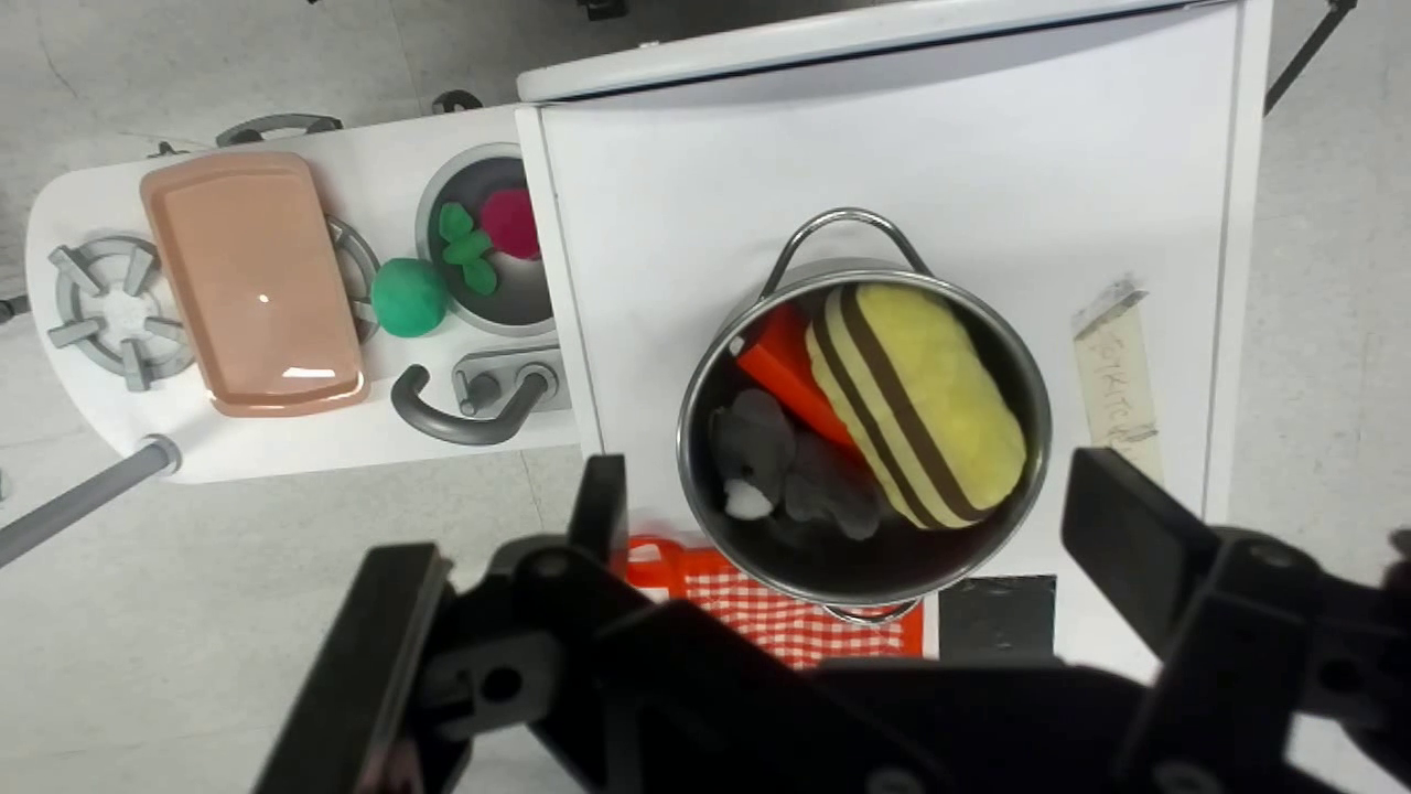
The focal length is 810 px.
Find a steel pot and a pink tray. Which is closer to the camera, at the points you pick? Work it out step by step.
Steel pot: at (849, 568), depth ≈ 29.4 cm
Pink tray: at (255, 288), depth ≈ 68.8 cm
Compare the depths: 29.4 < 68.8
Answer: steel pot
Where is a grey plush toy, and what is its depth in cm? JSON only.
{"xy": [761, 452], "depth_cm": 29.3}
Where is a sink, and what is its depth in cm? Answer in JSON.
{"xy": [485, 314], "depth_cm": 70.0}
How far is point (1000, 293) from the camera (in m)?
0.304
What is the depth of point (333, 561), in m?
1.332
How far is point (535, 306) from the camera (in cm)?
71.5
